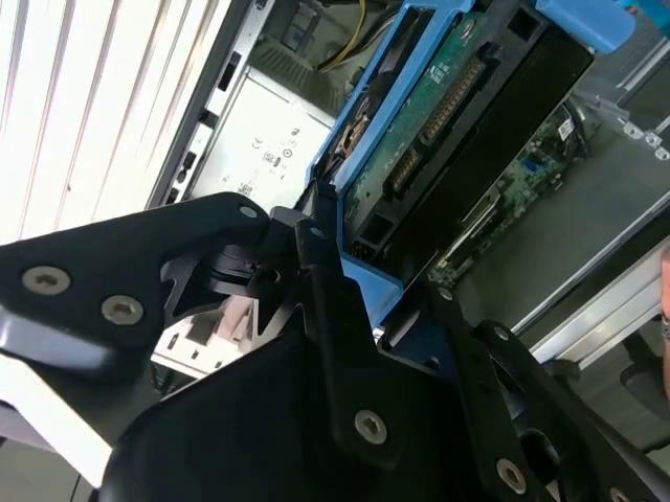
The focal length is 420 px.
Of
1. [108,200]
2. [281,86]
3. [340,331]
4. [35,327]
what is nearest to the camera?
[35,327]

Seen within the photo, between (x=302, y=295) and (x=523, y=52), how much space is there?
3.15 inches

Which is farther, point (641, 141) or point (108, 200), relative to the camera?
point (108, 200)

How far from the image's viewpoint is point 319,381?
0.070 m

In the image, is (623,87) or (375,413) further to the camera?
(623,87)

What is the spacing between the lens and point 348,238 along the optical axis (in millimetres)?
136

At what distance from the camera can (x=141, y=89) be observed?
0.444 metres

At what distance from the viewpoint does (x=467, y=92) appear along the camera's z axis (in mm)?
109

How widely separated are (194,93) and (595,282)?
0.348 meters

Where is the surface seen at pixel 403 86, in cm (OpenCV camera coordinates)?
(2.3, -5.4, 13.7)

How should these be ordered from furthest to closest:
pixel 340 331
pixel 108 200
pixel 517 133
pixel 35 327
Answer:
pixel 108 200 → pixel 517 133 → pixel 340 331 → pixel 35 327

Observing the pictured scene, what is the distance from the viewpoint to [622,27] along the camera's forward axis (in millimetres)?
95

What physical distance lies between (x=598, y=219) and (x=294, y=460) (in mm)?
399

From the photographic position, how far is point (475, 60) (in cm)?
10.6

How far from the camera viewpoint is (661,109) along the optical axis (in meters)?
0.292

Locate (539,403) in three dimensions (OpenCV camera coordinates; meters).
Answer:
(0.051, 0.038, 0.101)

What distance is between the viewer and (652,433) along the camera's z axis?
6.469ft

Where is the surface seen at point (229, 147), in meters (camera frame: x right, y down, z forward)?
(-0.077, -0.075, 0.308)

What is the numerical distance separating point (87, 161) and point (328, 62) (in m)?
0.313

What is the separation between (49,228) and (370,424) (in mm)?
609

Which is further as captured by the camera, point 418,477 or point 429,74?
point 429,74

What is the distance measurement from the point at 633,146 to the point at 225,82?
36.9cm

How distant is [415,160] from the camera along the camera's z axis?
0.394 ft
